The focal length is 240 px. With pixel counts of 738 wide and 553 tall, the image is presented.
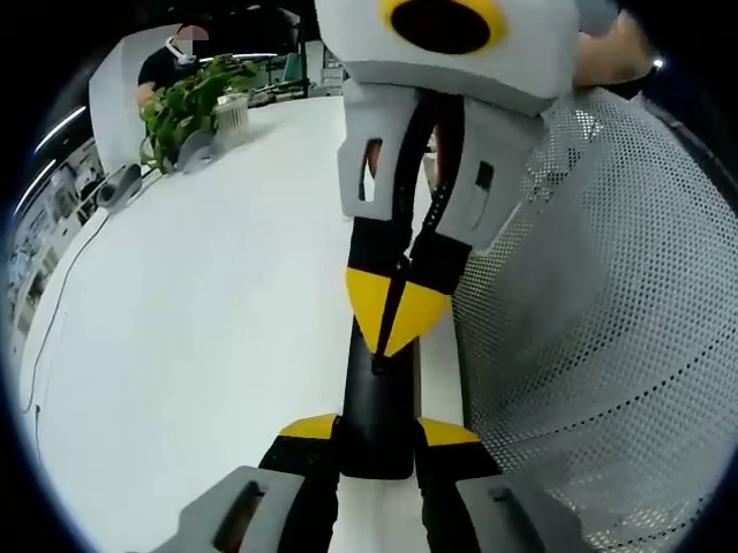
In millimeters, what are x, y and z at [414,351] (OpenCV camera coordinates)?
(20, 34, 151)

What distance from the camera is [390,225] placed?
9.5cm

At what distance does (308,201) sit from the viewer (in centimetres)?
25.5

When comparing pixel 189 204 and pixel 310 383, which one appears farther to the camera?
pixel 189 204

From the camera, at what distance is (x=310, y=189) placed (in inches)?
10.70

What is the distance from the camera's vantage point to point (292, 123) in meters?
0.534

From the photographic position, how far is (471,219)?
8.7 centimetres

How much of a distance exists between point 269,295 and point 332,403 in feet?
0.316

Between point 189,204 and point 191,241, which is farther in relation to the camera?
point 189,204

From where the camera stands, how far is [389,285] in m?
0.104

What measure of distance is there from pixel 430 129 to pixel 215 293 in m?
0.196

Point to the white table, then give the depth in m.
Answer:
[196, 334], 0.147 m

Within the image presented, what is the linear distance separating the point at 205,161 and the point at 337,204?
1.422 feet

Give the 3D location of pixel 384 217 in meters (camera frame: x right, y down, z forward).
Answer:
(0.001, -0.032, 0.094)

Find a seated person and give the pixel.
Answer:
(173,58)

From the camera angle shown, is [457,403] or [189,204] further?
[189,204]

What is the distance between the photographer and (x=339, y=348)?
152 mm

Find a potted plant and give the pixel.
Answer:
[186,105]

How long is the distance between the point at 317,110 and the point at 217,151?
0.473 metres

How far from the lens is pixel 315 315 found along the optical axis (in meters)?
0.166

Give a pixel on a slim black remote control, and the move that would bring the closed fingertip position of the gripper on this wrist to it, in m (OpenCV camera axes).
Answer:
(376, 398), offset (-0.001, 0.002, -0.003)
